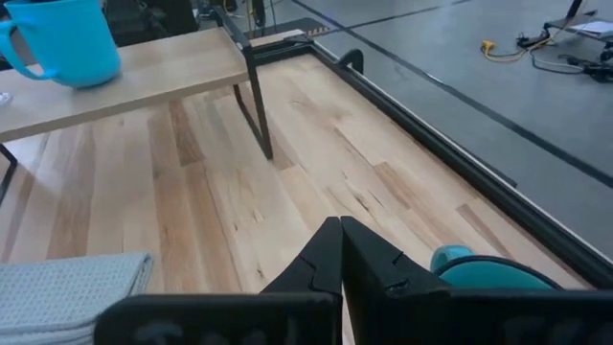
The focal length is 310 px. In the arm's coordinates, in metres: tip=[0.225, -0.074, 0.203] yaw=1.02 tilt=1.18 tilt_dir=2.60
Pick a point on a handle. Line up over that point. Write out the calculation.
Handle: at (20, 68)
Spot straight below the gripper: below the picture
Offset right in the picture: about -0.337 m
Offset up in the picture: about 0.268 m
Picture right, in the arm's axes = (cos(yaw), sin(yaw)) = (cos(1.02), sin(1.02)) = (0.523, 0.852)
Picture up, in the arm's axes = (-sin(yaw), cos(yaw)) = (-0.852, 0.523)
Move = offset right * picture right + offset up * picture up = -0.337 * (0.523, 0.852) + 0.268 * (-0.852, 0.523) = (-0.405, -0.147) m
New position = tip + move = (0.225, -0.074) + (-0.405, -0.147) = (-0.180, -0.221) m
Length of the move = sqrt((-0.405)^2 + (-0.147)^2) = 0.431 m
Lined up before moving (within 0.02 m)? 0.431 >= 0.02, so no
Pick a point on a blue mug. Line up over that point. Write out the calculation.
Blue mug: at (62, 27)
Spot straight below the gripper: below the picture
Offset right in the picture: about -0.276 m
Offset up in the picture: about 0.283 m
Picture right, in the arm's axes = (cos(yaw), sin(yaw)) = (cos(1.02), sin(1.02)) = (0.523, 0.852)
Picture up, in the arm's axes = (-sin(yaw), cos(yaw)) = (-0.852, 0.523)
Move = offset right * picture right + offset up * picture up = -0.276 * (0.523, 0.852) + 0.283 * (-0.852, 0.523) = (-0.385, -0.087) m
New position = tip + move = (0.225, -0.074) + (-0.385, -0.087) = (-0.160, -0.161) m
Length of the move = sqrt((-0.385)^2 + (-0.087)^2) = 0.395 m
Lined up before moving (within 0.02 m)? 0.395 >= 0.02, so no
